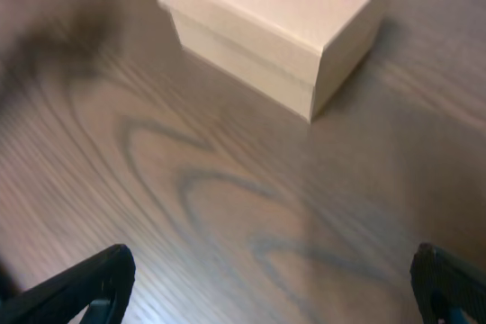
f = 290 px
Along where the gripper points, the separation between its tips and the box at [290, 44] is 6.8 inches.
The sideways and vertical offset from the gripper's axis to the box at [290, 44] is 0.6 inches to the right and 2.3 inches up.
